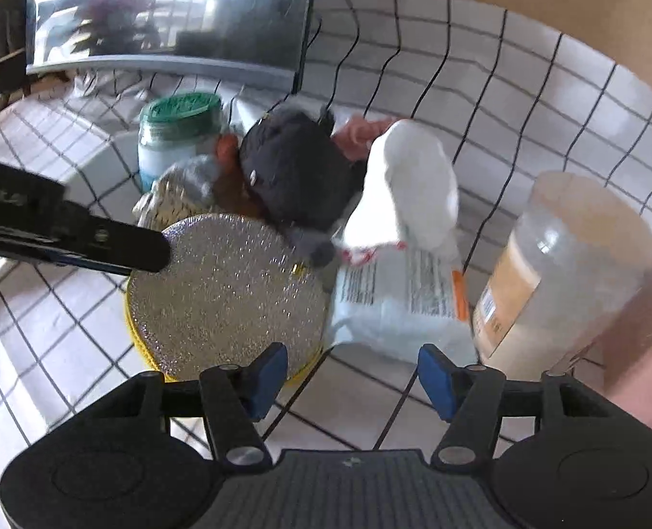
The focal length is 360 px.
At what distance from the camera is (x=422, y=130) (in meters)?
0.215

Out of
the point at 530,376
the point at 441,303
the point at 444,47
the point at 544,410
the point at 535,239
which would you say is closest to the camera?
the point at 544,410

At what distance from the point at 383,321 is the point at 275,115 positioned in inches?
6.22

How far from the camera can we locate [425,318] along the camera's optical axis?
199 mm

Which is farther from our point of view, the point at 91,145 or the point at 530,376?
the point at 91,145

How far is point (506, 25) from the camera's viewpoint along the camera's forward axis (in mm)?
210

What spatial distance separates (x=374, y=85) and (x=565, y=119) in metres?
0.172

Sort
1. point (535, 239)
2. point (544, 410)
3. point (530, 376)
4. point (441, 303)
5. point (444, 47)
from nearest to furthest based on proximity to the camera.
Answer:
point (544, 410), point (535, 239), point (530, 376), point (441, 303), point (444, 47)

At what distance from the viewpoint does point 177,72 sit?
0.286 m

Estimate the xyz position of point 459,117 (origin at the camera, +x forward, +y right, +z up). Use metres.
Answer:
(0.272, 0.111, 0.126)

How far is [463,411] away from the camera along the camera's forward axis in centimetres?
6.9

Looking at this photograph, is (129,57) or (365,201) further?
(129,57)

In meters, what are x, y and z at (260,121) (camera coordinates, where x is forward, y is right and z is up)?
(0.239, -0.047, 0.102)

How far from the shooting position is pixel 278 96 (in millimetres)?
337

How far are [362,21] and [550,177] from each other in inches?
9.56

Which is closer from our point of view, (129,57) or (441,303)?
(441,303)

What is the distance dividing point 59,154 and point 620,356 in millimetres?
495

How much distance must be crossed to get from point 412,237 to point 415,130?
0.069 m

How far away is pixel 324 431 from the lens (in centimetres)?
16.3

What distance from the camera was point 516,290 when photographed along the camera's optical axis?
152 mm

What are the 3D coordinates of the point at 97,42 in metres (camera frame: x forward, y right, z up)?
(0.333, -0.305, 0.291)

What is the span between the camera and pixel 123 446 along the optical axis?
0.054 meters

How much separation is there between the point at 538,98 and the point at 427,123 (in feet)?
0.328
